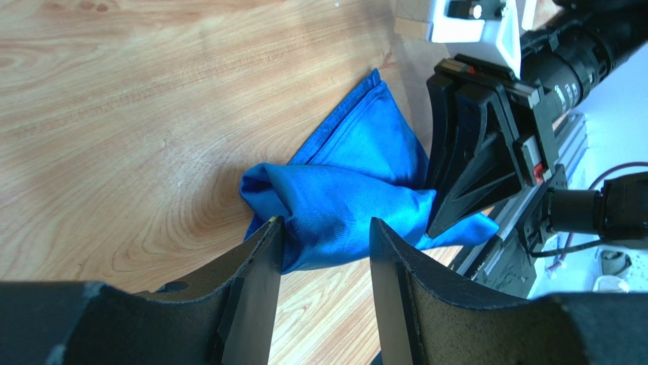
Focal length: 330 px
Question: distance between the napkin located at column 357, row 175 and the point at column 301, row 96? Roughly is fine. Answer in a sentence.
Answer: It's about 6 centimeters.

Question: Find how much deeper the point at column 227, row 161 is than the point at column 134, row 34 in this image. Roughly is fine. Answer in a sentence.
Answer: The point at column 227, row 161 sits 3 centimeters further back.

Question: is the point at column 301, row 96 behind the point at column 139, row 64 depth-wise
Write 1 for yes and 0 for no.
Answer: 1

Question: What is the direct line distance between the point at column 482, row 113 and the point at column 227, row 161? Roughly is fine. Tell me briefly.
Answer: Estimated: 15 centimeters.

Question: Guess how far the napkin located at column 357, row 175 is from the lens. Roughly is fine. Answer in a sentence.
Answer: The depth is 22 centimeters.

